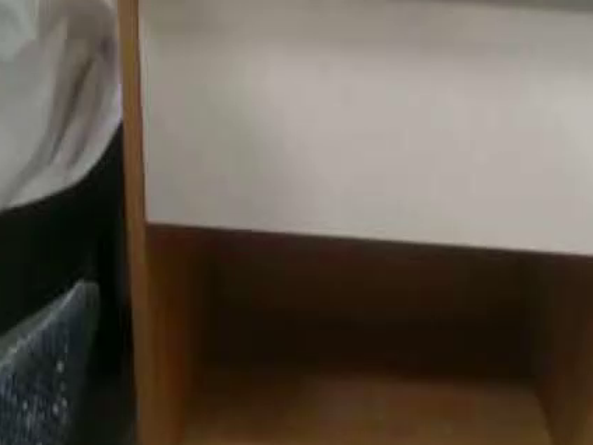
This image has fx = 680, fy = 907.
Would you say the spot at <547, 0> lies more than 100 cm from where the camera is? No
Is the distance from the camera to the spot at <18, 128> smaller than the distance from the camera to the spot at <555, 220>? Yes
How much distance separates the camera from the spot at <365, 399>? 71.8 cm
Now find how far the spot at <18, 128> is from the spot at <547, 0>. 34.1 cm
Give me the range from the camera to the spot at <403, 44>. 46.0 cm
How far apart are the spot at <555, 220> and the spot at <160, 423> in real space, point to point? 34.0 cm
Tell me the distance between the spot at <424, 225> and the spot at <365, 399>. 26.0 cm
